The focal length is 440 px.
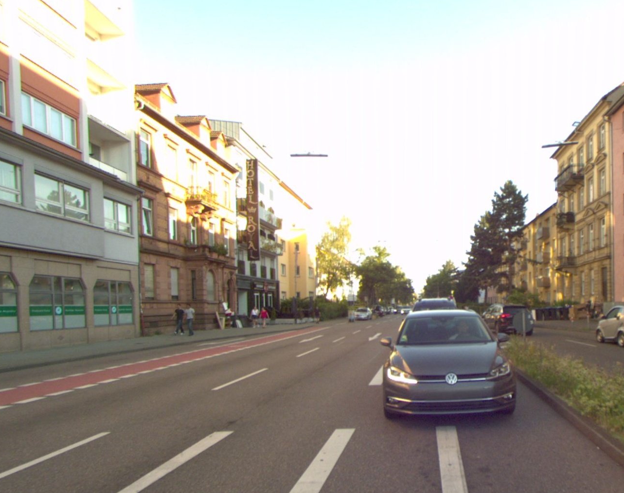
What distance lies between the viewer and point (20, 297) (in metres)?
20.3

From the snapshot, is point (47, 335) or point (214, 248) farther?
point (214, 248)

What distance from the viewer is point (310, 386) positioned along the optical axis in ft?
31.4

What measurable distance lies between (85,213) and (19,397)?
46.6ft

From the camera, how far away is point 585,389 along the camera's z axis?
5.60m

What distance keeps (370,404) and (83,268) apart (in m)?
19.7

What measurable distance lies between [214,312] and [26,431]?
25.6 metres

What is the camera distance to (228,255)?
3907 centimetres

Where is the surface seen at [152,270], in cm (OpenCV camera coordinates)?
(-875, 165, 2921)

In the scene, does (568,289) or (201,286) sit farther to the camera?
(568,289)

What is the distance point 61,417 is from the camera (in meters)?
8.41

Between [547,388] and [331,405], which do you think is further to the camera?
[331,405]

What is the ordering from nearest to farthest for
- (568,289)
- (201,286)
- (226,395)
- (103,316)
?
1. (226,395)
2. (103,316)
3. (201,286)
4. (568,289)

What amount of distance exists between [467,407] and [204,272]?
28.8 meters

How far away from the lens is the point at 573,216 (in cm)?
3711

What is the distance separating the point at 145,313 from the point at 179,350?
7277 mm

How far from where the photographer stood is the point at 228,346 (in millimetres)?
21839

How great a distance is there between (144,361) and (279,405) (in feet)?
35.7

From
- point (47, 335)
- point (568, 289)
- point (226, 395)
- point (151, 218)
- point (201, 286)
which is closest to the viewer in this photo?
point (226, 395)

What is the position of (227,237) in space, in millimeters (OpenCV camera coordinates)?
(-6195, -490, 39356)

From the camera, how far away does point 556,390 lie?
6.14 metres

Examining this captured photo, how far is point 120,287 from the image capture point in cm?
2695

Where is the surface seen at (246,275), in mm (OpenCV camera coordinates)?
(-5145, 2788, 41725)
